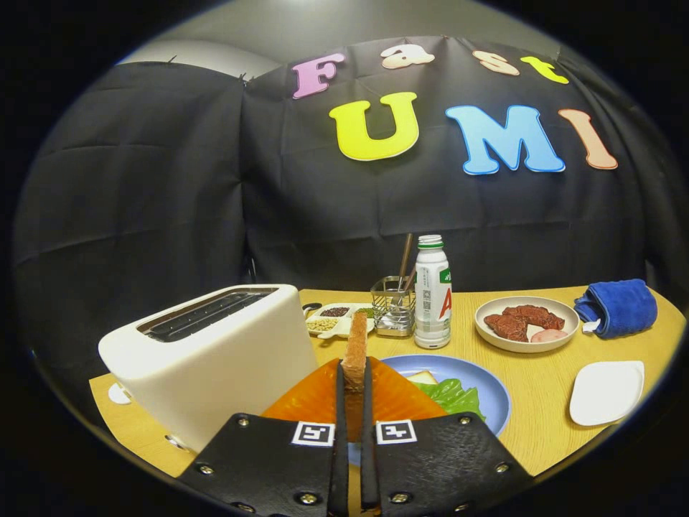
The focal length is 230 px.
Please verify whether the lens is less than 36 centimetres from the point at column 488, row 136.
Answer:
nope
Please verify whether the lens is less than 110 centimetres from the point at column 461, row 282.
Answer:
yep
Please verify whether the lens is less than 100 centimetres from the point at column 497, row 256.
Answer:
yep
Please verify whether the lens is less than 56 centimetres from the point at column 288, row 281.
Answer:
nope
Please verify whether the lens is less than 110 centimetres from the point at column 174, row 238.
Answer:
yep
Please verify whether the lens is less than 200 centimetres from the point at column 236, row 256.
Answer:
yep
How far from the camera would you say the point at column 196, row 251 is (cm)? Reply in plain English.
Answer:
80.0 centimetres, roughly.
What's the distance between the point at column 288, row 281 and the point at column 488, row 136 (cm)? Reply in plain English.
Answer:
Estimated: 94.9 centimetres.
